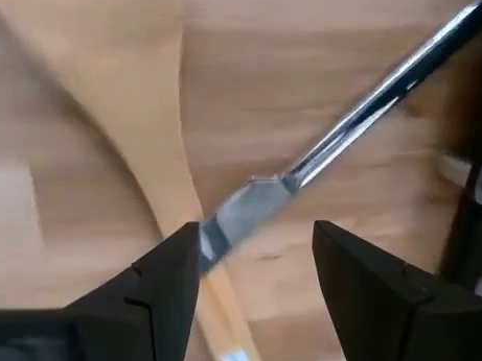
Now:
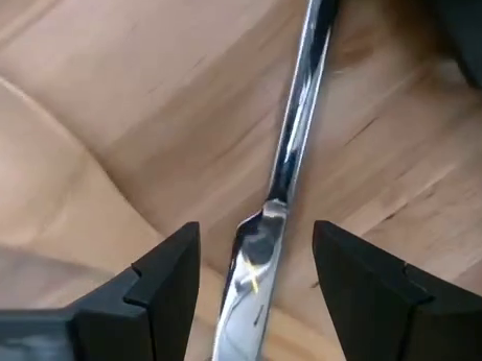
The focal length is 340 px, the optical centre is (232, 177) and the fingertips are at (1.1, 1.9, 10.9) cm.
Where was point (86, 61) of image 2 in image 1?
out of view
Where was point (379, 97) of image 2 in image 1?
[398, 152]
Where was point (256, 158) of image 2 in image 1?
[300, 132]
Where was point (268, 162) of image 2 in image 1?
[306, 143]
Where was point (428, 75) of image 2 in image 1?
[435, 160]
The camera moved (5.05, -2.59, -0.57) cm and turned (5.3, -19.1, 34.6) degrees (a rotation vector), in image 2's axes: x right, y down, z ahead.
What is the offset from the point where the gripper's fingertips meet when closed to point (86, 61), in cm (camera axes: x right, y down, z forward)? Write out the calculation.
In image 1: out of view, so can't triangulate
Depth ≈ 12.8 cm
Right of the camera = (x - centre x) × depth / focal length = (86 - 232) × 12.8 / 340 = -5.5 cm
Down from the camera = (y - centre y) × depth / focal length = (61 - 177) × 12.8 / 340 = -4.4 cm
Offset = (right, down, depth) - fingertips = (-5.5, -4.4, 12.8) - (1.1, 1.9, 10.9) = (-6.6, -6.3, 1.9) cm
Between the fingers? no
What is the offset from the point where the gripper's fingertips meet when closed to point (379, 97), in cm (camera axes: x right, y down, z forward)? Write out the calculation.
In image 1: (398, 152)
Lens distortion: small
Corrected for the turn = (398, 152) rotated by (-5.3, 19.1, -34.6) degrees = (510, 31)
Disparity in x = 510 - 379 = 131 px
Pixels from centre = 510 - 232 = 278 px
Depth = (focal length × move right - pixels from centre × move ahead) / disparity = (340 × 5.05 - 278 × (-0.57)) / 131 = (1717 - (-158.46)) / 131 = 1875.46 / 131 = 14.3 cm
Right of the camera = (x - centre x) × depth / focal length = (379 - 232) × 14.3 / 340 = 6.2 cm
Down from the camera = (y - centre y) × depth / focal length = (97 - 177) × 14.3 / 340 = -3.4 cm
Offset = (right, down, depth) - fingertips = (6.2, -3.4, 14.3) - (1.1, 1.9, 10.9) = (5.1, -5.3, 3.4) cm
Between the fingers? no
